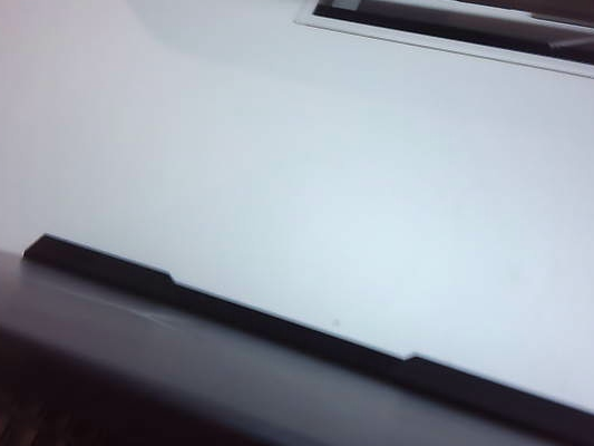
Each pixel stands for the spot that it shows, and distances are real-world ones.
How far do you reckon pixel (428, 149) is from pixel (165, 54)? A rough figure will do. About 27 cm.
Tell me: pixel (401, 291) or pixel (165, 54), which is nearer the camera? Pixel (401, 291).
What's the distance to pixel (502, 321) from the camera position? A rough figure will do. About 31 cm.
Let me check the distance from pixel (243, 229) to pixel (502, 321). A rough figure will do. About 18 cm.
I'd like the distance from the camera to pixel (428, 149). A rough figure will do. About 38 cm.
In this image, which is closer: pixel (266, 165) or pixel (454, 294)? Pixel (454, 294).
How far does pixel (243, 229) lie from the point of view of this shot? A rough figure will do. About 37 cm.
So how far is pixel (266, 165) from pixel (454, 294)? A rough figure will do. About 17 cm.
